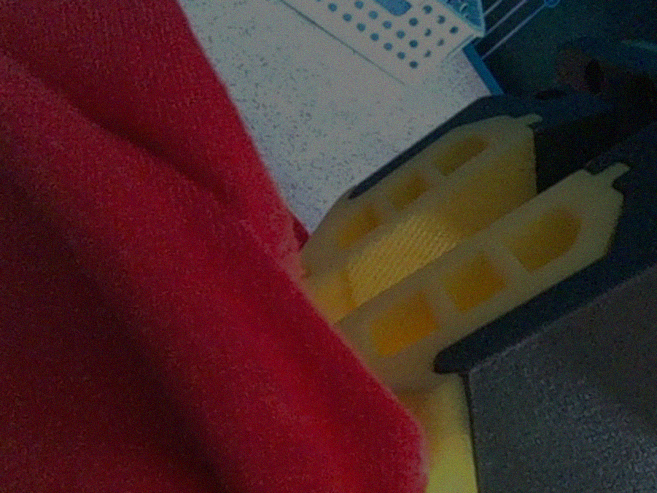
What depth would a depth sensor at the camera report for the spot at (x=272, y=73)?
0.452 m.
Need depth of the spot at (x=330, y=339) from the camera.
0.060 m.
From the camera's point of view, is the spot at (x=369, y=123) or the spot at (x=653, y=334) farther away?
The spot at (x=369, y=123).
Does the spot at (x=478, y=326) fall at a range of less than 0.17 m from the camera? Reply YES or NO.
YES.
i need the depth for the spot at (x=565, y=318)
0.070 m.
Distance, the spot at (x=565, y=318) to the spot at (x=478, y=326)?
0.012 m.
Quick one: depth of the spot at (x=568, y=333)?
0.070 m.
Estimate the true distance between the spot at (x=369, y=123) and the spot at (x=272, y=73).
0.092 m.
